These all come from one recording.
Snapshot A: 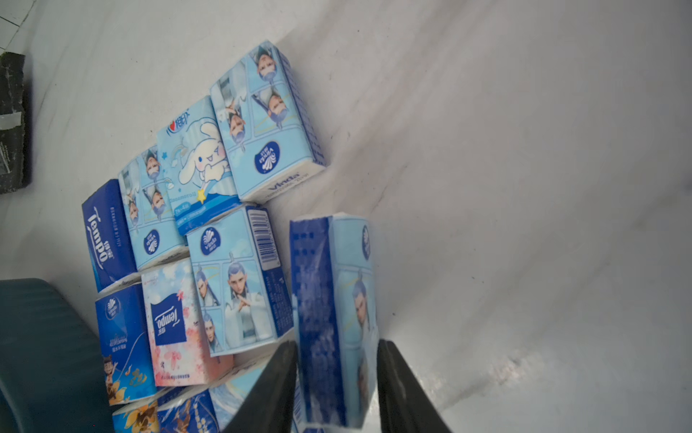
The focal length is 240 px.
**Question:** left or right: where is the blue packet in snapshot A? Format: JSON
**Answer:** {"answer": "left"}

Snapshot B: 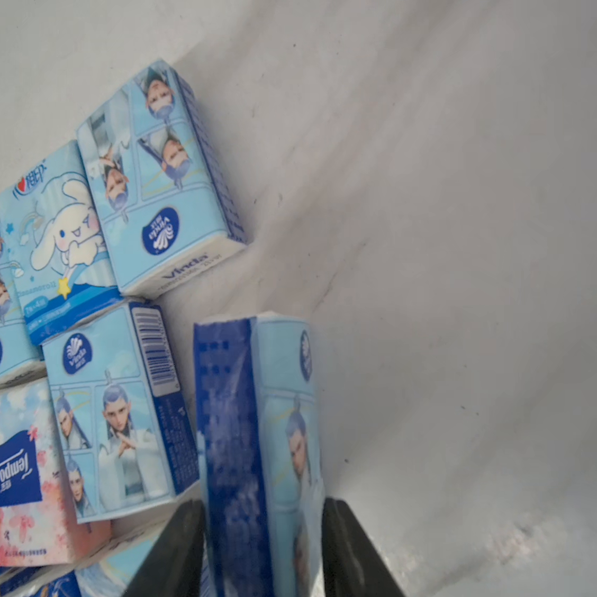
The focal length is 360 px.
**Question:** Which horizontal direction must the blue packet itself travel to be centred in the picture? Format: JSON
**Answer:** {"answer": "right"}

